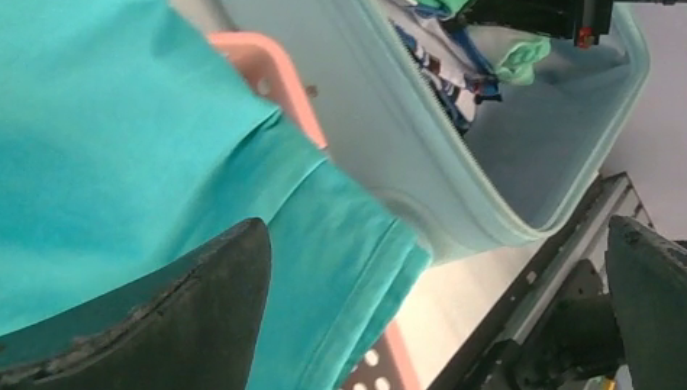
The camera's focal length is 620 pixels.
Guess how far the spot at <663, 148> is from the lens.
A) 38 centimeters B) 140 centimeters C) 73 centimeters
C
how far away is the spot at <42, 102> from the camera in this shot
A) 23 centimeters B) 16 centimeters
A
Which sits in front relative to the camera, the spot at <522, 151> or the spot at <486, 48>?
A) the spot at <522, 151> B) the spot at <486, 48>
B
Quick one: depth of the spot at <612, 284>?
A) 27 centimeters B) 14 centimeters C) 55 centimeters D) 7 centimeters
B
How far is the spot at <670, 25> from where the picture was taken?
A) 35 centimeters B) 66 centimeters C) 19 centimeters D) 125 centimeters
B
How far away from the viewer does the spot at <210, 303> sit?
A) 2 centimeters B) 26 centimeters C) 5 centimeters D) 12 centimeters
D
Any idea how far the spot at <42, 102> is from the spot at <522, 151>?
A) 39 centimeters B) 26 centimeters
A
